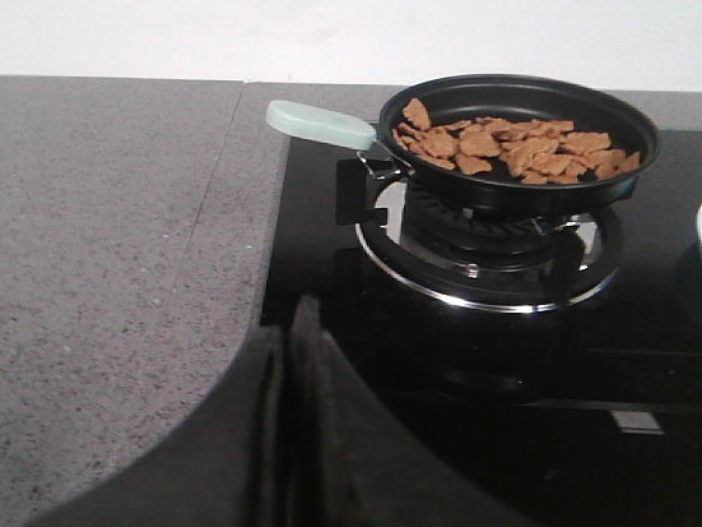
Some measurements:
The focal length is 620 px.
Input: The black frying pan vs the pale-green handle, which is nearer the lens?
(a) the black frying pan
(b) the pale-green handle
Output: (b) the pale-green handle
Input: Along its longest axis, how long is the pale-green handle?
(a) 3.5cm
(b) 6.3cm
(c) 11.3cm
Output: (b) 6.3cm
Input: Distance between the black frying pan at (520, 132) and the pale-green handle at (320, 125) please
(a) 8.2cm
(b) 14.5cm
Output: (b) 14.5cm
